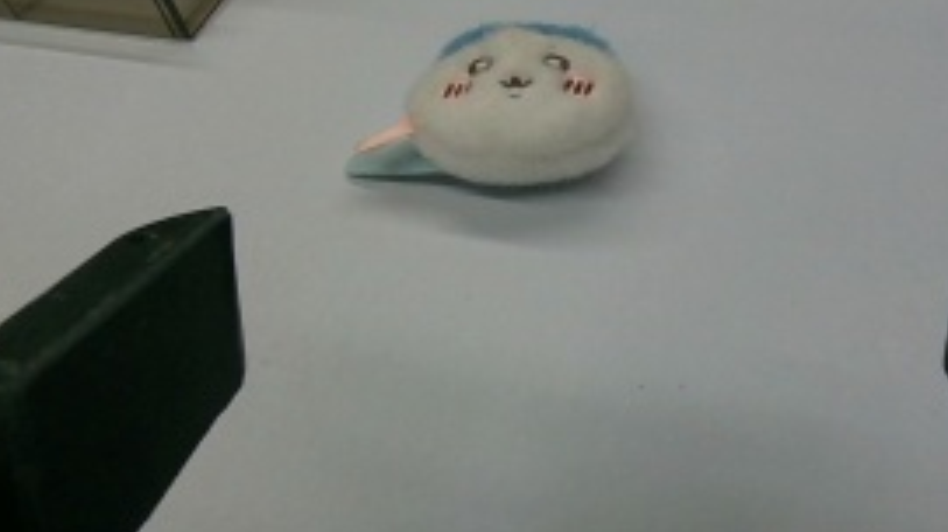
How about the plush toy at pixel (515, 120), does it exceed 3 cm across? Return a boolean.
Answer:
true
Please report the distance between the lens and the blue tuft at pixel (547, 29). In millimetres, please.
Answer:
Roughly 223 mm.
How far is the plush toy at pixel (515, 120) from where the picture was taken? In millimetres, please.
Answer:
I'd say 197 mm.
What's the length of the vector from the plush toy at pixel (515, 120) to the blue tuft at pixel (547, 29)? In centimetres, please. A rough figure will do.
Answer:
Best guess: 4 cm.
